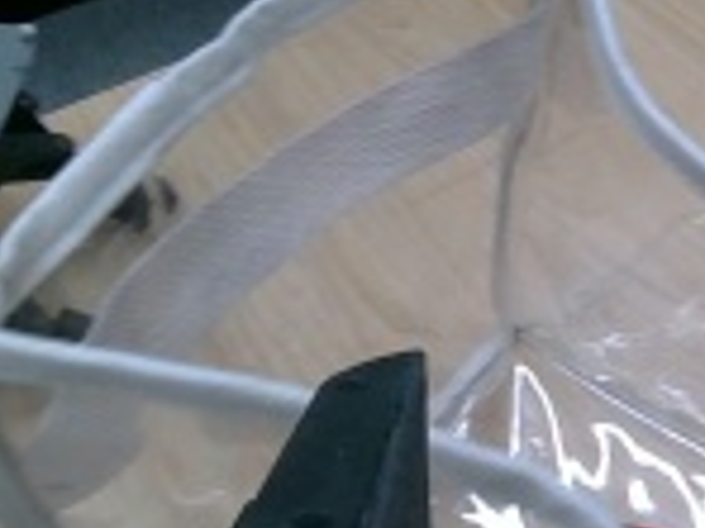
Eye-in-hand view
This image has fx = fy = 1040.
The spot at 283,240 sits 27 cm from the camera.
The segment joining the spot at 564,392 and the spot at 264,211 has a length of 17 cm.
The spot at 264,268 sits 27 cm from the camera.
